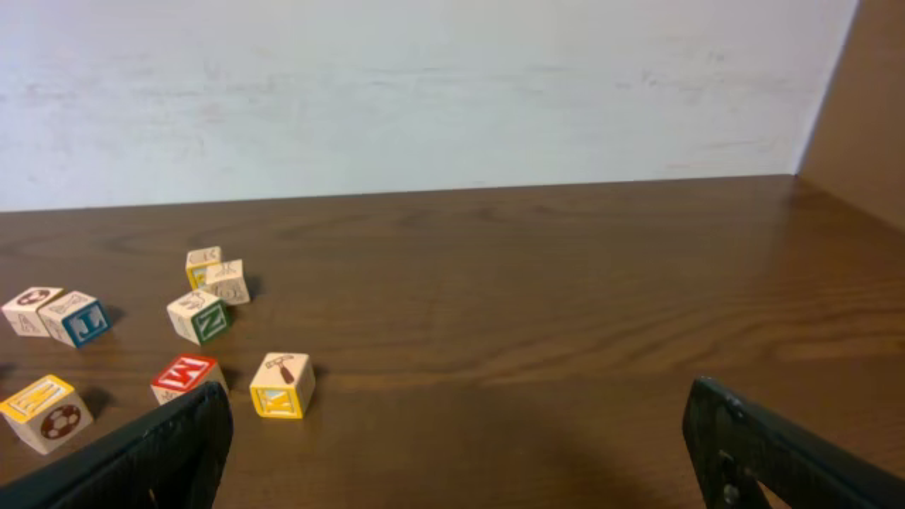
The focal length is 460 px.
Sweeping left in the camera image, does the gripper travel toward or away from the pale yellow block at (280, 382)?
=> toward
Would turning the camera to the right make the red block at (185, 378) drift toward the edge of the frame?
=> yes
